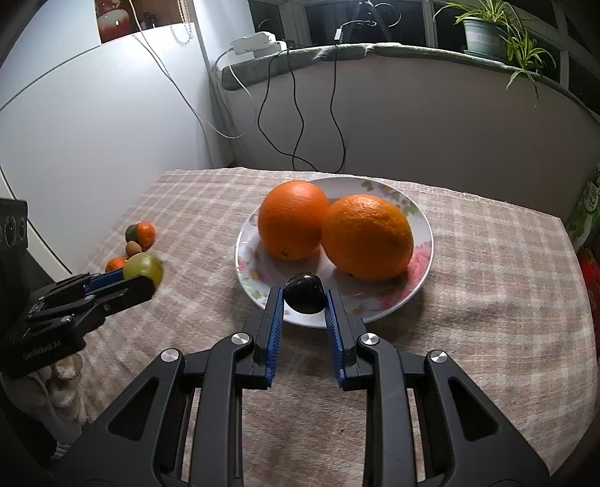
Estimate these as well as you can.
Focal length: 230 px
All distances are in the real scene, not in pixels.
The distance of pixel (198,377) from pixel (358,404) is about 11.6 centimetres.
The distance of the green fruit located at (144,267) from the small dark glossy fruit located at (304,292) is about 11.3 centimetres.
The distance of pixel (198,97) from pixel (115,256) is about 50.3 centimetres.
